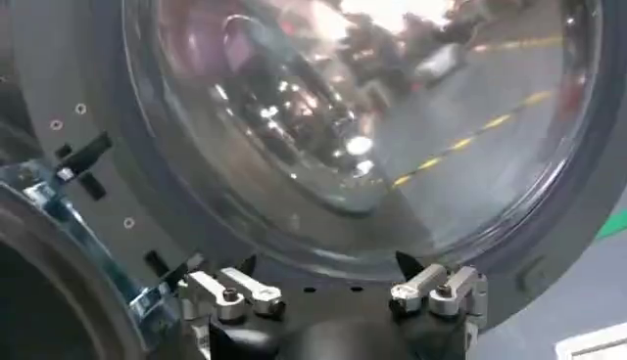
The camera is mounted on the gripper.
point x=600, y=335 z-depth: 47.8 cm
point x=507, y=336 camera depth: 56.3 cm
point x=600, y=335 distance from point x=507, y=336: 12.7 cm
